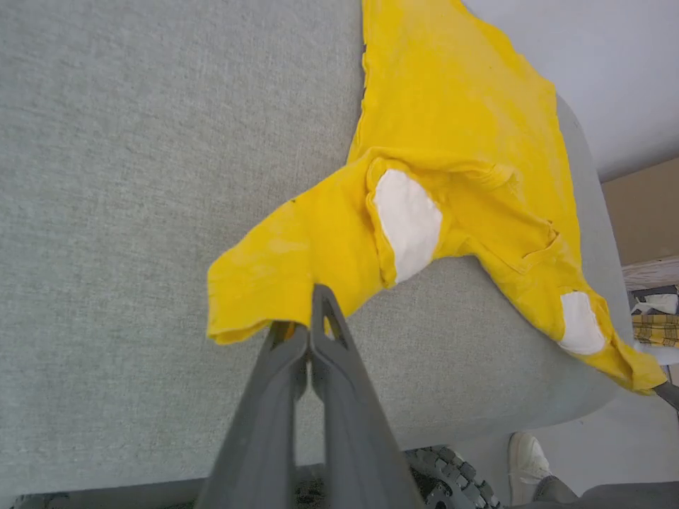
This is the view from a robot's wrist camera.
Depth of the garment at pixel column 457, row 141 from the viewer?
The depth is 27.0 centimetres.
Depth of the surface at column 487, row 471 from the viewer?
The depth is 67.6 centimetres.
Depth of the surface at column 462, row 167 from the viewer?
The depth is 23.8 centimetres.
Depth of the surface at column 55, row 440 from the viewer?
The depth is 11.8 centimetres.
